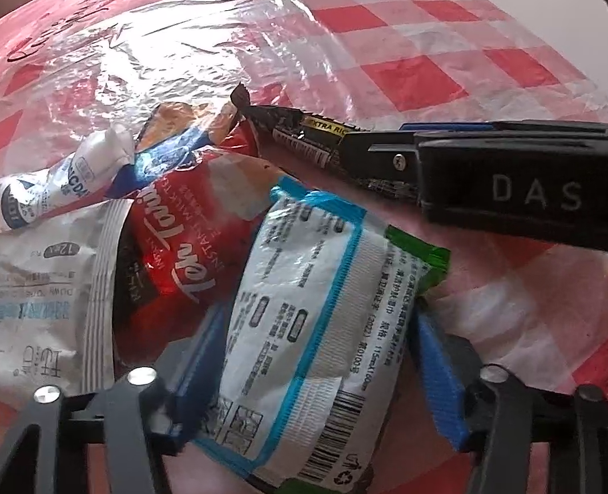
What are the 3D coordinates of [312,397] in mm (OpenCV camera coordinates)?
(2, 41, 89)

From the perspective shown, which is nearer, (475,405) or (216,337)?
(475,405)

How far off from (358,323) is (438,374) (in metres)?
0.028

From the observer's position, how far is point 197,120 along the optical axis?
174mm

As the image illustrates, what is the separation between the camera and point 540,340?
0.119m

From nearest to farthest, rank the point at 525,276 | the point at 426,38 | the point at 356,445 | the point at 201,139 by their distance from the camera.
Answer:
the point at 356,445
the point at 525,276
the point at 201,139
the point at 426,38

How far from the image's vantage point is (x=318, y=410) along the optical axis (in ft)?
0.287

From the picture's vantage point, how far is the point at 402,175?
119mm

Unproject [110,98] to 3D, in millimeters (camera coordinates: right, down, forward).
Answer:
(-148, -108, 218)

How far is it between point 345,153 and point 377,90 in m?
0.090

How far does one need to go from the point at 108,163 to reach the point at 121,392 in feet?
0.387

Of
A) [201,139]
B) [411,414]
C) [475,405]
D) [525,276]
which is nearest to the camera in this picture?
[475,405]

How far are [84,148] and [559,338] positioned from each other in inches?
9.34

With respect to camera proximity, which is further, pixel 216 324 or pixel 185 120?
pixel 185 120

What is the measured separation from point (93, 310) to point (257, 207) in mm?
73

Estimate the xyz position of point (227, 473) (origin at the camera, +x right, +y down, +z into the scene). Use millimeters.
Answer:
(-28, 80, 103)

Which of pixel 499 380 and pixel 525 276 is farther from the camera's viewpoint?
pixel 525 276

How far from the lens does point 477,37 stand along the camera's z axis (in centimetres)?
24.2

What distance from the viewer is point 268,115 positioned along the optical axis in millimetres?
163

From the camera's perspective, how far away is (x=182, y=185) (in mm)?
126

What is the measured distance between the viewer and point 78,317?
107 mm

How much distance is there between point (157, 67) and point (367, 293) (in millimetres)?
243

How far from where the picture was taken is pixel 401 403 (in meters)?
0.113
